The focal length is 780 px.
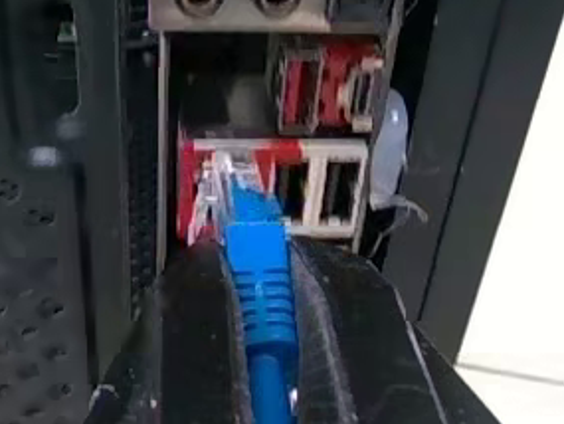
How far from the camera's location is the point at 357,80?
13.3 centimetres

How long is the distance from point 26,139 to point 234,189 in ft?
0.117

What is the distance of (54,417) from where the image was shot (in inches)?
6.18

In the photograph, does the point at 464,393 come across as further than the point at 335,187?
No

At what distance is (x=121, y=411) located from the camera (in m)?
0.066

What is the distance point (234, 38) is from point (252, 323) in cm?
7.2

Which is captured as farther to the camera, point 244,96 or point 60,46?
point 244,96

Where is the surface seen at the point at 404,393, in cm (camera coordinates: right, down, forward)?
(1.0, 1.5, 6.8)

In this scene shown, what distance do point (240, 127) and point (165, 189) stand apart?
0.058 feet

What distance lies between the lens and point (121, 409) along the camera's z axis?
6.6 centimetres

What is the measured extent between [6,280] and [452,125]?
0.083 m

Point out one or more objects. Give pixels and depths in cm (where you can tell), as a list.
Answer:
- port (200, 173): 13.4 cm
- blue ethernet cable (268, 413)

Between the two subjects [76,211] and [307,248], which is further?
[76,211]

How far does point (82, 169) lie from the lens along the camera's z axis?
0.127m

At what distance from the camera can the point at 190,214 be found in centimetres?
13.7

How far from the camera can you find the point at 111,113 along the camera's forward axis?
123 mm

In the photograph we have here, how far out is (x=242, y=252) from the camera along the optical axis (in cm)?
9.5

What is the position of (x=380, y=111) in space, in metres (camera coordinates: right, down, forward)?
(0.017, -0.017, 0.138)
